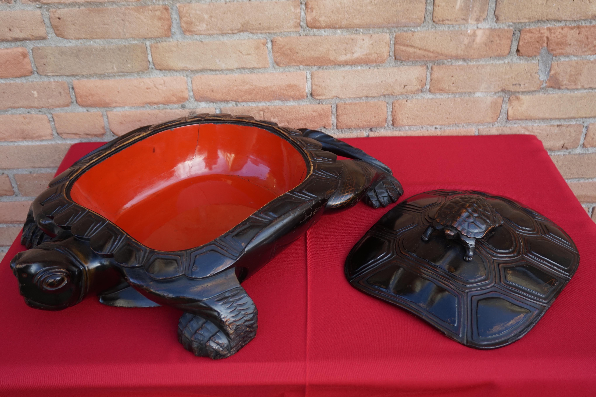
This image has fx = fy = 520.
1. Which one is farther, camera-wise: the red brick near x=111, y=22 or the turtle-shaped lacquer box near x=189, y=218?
The red brick
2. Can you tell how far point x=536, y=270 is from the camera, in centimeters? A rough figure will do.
~78 cm
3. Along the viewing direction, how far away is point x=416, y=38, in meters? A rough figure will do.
~1.12 m
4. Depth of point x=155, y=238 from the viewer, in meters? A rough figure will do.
~0.87 m
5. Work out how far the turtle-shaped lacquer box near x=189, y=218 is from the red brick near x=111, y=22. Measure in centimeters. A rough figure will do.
~49 cm
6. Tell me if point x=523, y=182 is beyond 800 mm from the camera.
Yes
